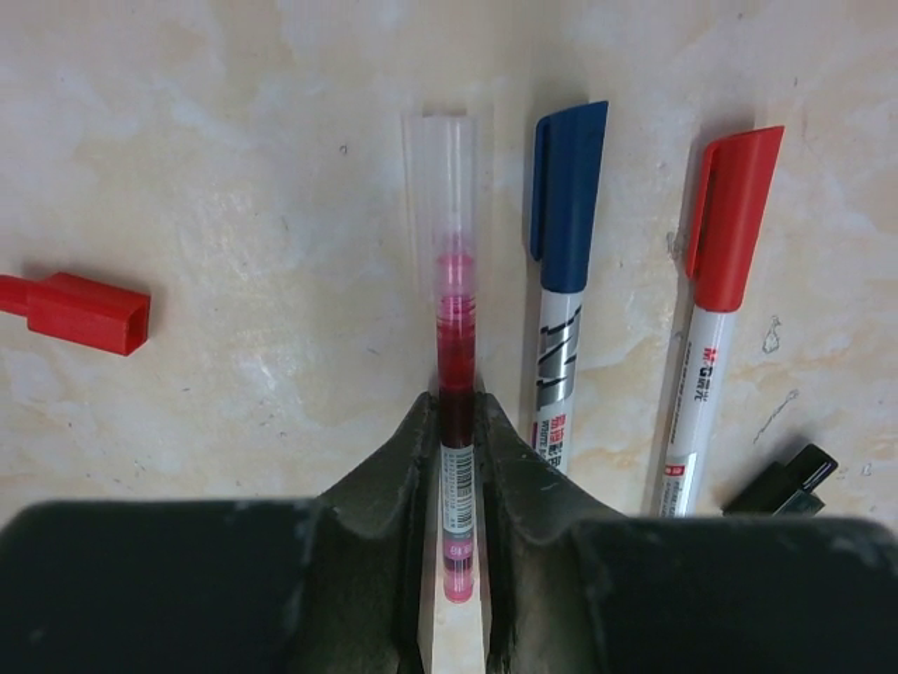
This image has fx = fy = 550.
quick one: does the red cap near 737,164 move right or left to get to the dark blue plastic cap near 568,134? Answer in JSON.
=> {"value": "left"}
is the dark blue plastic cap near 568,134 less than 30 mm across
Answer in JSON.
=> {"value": true}
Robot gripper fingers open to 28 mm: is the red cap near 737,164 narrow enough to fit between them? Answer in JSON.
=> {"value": true}
